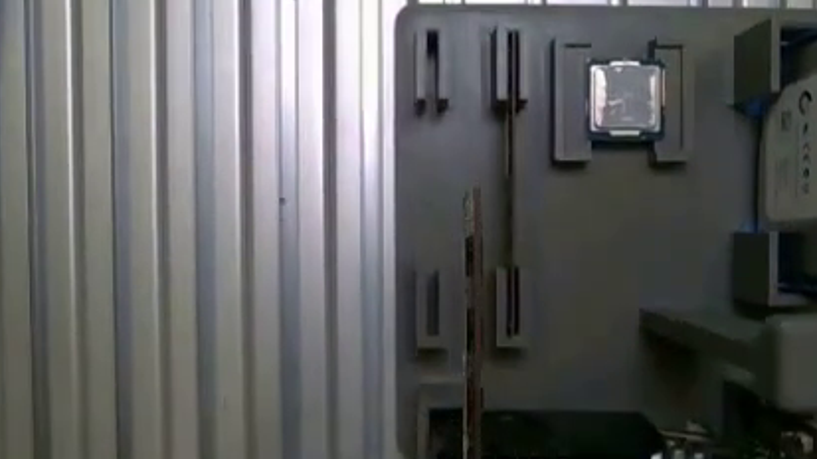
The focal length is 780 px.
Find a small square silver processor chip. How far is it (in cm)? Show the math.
Position in the image: (626, 88)
Opposite edges: (626, 62), (626, 139)
Span in the image = 139 − 62 = 77 px
Actual span ≈ 3.5 cm
Distance = focal length × actual span ÷ span in the image = 780 × 3.5 ÷ 77 = 35.5 cm
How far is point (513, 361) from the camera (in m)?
0.369
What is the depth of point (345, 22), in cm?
37.0
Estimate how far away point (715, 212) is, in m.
0.370
